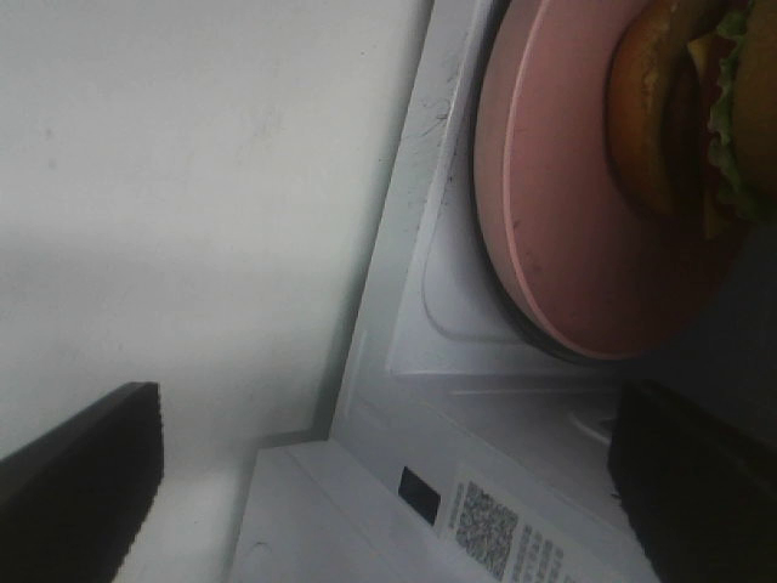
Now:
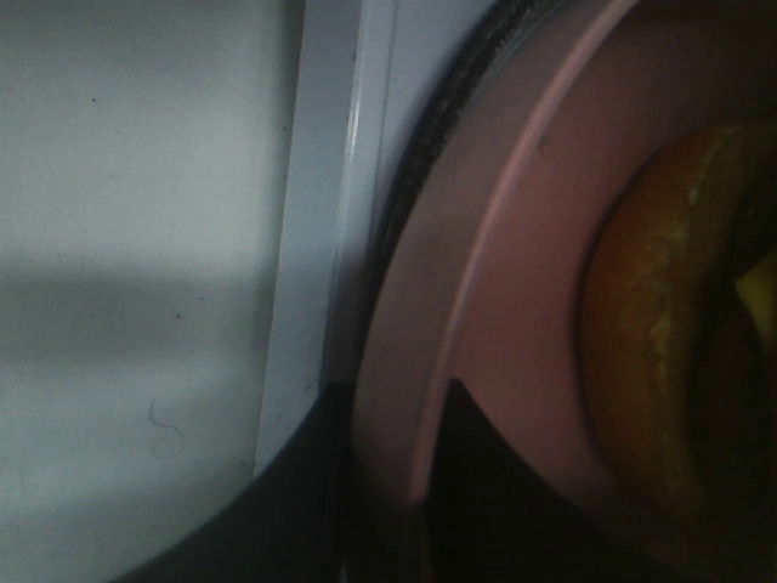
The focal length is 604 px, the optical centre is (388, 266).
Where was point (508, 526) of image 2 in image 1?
on the gripper
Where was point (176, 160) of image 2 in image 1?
out of view
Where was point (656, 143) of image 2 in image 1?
out of view
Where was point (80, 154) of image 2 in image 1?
out of view
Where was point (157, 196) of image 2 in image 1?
out of view
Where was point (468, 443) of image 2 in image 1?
on the gripper
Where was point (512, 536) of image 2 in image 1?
on the gripper
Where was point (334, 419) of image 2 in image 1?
on the gripper
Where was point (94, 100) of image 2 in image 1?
out of view
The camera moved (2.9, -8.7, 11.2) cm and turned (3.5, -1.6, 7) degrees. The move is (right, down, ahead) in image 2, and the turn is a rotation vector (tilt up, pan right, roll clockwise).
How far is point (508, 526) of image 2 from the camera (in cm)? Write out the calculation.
In image 1: it moves with the camera, so can't triangulate
Depth: about 7.0 cm
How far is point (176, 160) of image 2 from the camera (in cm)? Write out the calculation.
In image 1: out of view, so can't triangulate
Depth: about 13.2 cm
